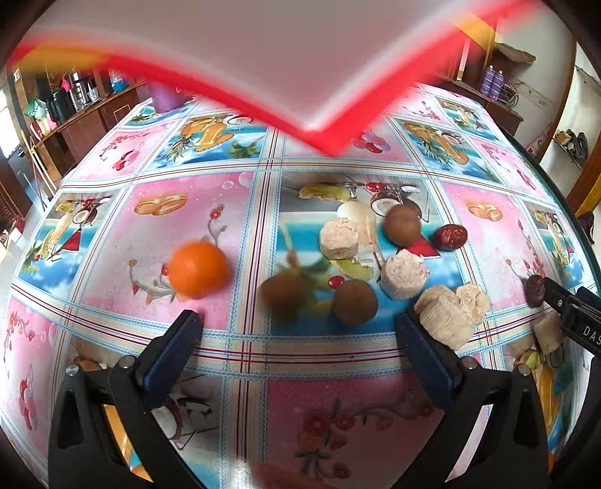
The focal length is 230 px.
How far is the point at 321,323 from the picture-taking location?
0.366ft

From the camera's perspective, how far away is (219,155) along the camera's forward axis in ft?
0.651

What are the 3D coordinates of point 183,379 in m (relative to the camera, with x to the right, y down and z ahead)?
(-0.057, 0.065, 0.091)

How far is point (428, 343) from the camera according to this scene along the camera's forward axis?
0.078m

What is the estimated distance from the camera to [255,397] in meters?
0.089

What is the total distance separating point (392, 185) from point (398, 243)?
0.068 meters

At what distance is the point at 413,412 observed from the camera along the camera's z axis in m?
0.081

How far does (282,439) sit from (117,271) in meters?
0.146

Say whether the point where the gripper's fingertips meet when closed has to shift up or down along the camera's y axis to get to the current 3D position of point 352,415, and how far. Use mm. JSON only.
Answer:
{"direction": "down", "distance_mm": 42}

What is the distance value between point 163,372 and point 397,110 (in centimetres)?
39.5

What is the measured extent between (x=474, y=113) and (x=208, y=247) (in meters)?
0.557

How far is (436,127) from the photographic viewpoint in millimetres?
263

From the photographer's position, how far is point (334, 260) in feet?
0.434

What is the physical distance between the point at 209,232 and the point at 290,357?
0.094 metres

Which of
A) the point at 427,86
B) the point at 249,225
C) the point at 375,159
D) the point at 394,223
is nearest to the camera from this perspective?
the point at 394,223

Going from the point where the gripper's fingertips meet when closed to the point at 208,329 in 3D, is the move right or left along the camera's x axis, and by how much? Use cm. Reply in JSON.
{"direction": "left", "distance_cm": 4.6}

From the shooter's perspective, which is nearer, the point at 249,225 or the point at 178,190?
the point at 249,225

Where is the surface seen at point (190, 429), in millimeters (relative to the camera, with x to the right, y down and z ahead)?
(-51, 87, 76)

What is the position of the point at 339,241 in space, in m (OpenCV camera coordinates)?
(0.023, -0.003, 0.125)

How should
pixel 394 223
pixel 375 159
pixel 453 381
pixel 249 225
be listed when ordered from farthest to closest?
pixel 375 159 → pixel 249 225 → pixel 394 223 → pixel 453 381

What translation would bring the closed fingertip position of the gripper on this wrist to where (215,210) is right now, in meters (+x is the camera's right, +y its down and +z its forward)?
(-0.059, -0.062, 0.026)

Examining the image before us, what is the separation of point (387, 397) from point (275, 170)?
17.5 centimetres

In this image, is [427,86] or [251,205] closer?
[251,205]

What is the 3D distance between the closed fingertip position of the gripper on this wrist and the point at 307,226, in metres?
0.051

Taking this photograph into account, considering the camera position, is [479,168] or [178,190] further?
[479,168]

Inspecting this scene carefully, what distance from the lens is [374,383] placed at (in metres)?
0.092

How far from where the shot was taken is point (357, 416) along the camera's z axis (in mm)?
83
